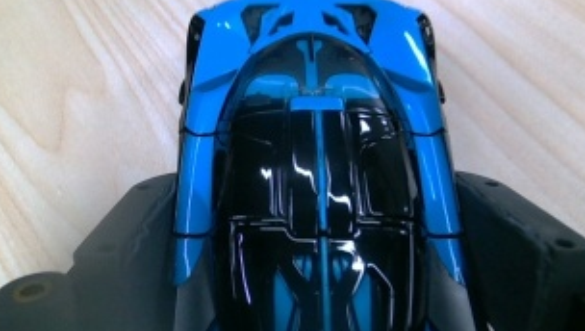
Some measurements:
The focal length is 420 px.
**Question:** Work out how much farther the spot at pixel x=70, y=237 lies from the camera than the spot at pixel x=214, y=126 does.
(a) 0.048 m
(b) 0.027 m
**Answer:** b

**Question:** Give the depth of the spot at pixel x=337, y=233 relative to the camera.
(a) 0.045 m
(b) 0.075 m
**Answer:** b

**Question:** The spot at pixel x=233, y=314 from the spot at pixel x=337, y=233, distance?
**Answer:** 0.023 m

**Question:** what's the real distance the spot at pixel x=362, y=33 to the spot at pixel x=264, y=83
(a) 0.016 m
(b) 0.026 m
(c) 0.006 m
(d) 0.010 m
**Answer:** b

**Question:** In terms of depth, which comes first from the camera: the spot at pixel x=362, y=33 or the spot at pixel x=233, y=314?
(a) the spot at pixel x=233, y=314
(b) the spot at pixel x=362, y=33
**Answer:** a

